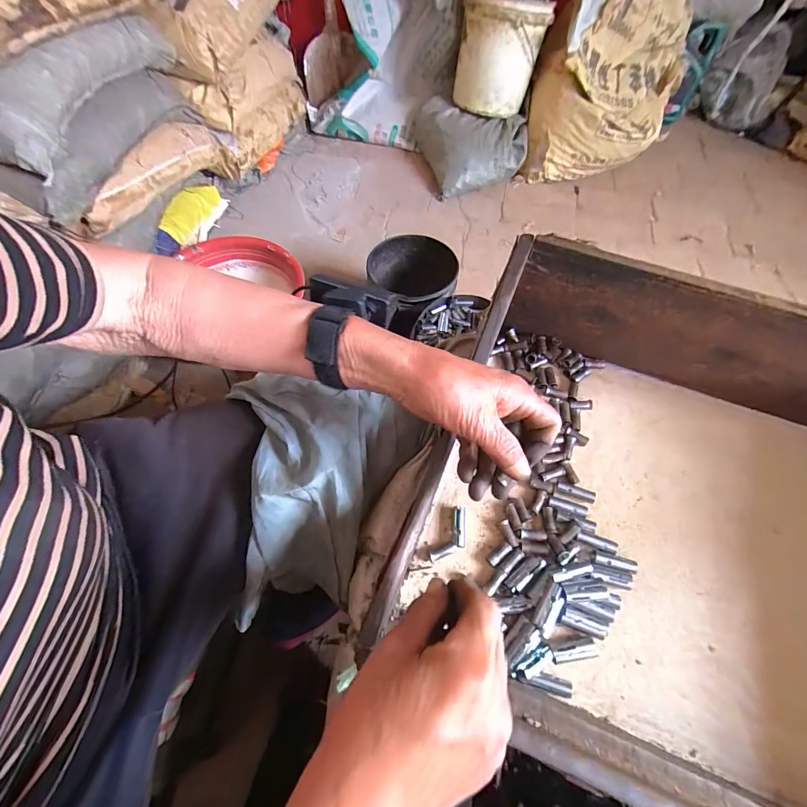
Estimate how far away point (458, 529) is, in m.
0.349
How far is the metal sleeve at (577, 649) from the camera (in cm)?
30.1
